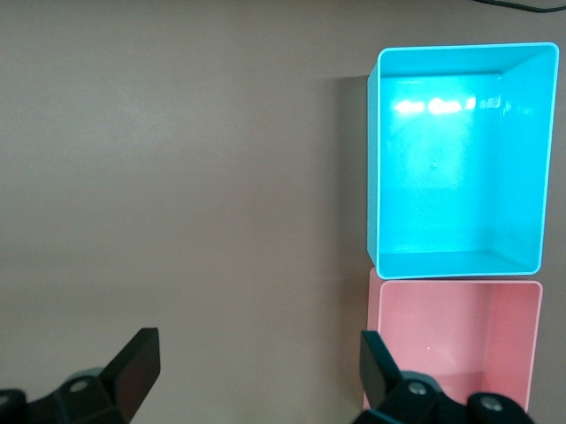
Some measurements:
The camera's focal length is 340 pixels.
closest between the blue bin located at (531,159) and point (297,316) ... blue bin located at (531,159)
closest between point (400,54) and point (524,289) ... point (400,54)
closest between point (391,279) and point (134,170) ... point (391,279)
